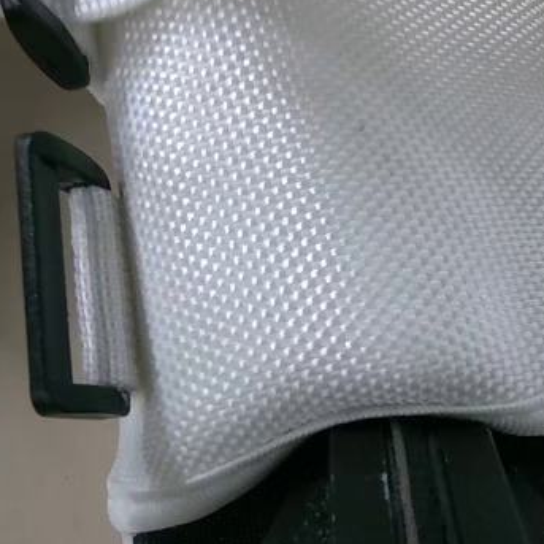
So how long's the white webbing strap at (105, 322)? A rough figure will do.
~26mm
